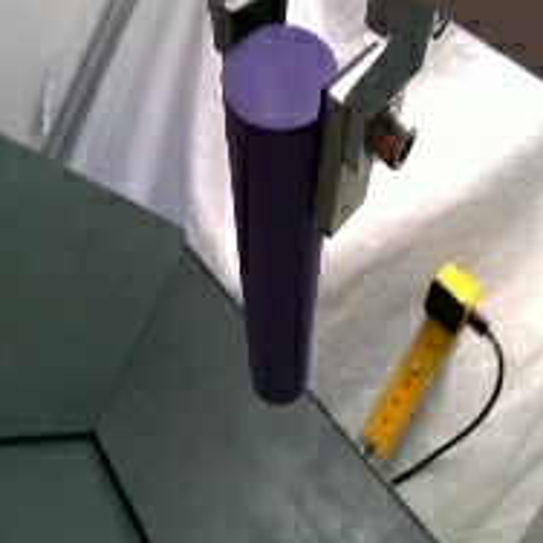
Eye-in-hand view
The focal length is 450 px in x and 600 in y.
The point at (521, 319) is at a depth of 50.8 cm.
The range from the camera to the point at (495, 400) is 47.3 cm.
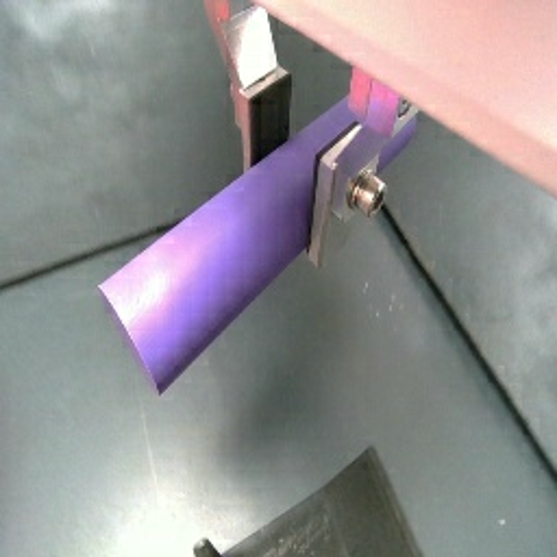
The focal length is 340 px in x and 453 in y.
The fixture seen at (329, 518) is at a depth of 21.2 cm.
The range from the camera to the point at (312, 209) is 12.5 cm.
